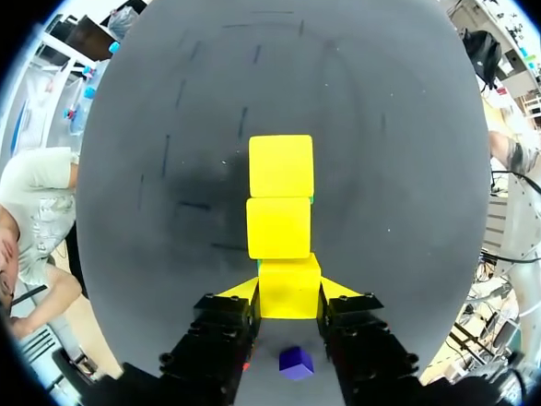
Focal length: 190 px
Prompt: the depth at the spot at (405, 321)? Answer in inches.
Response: ~6.9 inches

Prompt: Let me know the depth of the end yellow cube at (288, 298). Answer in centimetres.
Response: ~9.1 centimetres

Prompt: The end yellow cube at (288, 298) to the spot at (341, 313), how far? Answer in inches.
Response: ~1.2 inches

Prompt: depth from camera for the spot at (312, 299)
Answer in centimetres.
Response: ~9.0 centimetres

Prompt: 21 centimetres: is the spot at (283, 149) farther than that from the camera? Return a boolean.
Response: False

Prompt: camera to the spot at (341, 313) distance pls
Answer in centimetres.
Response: ~6.6 centimetres

